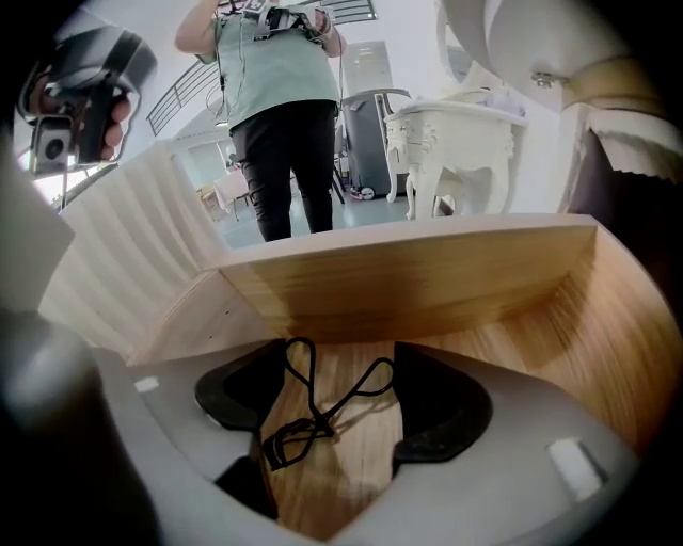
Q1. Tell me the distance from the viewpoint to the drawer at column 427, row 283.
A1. 75 millimeters.

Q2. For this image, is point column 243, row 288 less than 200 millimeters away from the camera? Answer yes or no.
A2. Yes.

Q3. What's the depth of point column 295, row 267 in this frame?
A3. 72 millimeters.

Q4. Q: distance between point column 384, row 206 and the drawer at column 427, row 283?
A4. 1541 millimeters.

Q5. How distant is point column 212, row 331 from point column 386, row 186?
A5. 1766 millimeters.

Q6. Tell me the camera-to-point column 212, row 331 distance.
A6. 78 millimeters.

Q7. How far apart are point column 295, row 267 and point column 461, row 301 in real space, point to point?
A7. 97 millimeters.

